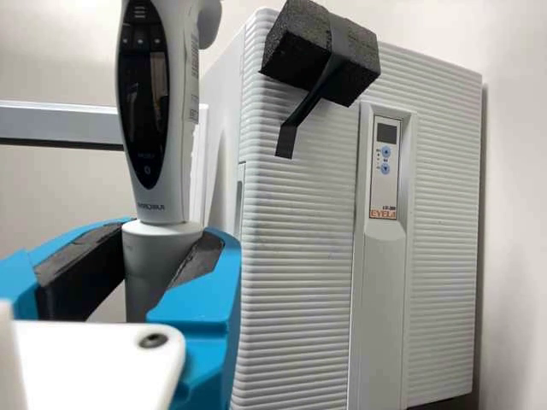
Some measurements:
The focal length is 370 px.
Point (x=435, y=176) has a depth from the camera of 44 centimetres.
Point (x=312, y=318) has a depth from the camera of 39 centimetres.
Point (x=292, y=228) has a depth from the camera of 38 centimetres.
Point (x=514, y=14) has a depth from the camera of 47 centimetres.
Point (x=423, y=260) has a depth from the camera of 43 centimetres.
